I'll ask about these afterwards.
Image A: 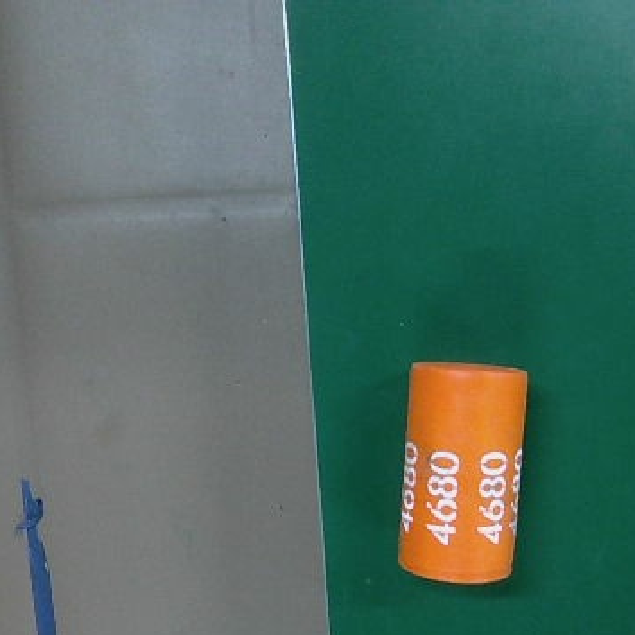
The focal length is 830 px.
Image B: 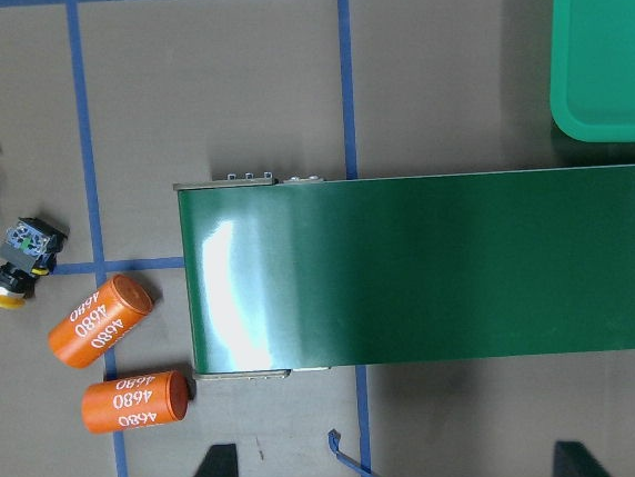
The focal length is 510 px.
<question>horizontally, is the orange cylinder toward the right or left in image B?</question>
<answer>left</answer>
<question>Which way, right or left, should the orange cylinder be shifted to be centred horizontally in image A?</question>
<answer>left</answer>
